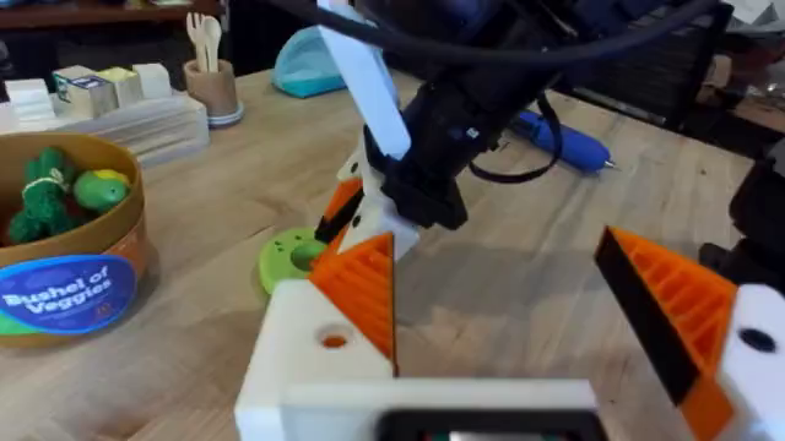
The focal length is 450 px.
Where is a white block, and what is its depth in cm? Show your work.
Pixel: (153, 74)
Edge pixels: (150, 64), (154, 98)
Size in the image = sqrt((154 - 150)**2 + (98 - 64)**2) = 34 px
Actual size ~ 3.8 cm
Depth = focal length * actual size / size in the image = 450 * 3.8 / 34 = 50.3 cm
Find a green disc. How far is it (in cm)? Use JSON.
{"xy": [287, 255], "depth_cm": 38.3}
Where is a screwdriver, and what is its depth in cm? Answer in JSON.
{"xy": [584, 152], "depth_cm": 62.5}
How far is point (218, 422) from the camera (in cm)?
28.0
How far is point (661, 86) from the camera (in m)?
1.558
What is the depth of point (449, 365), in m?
0.342
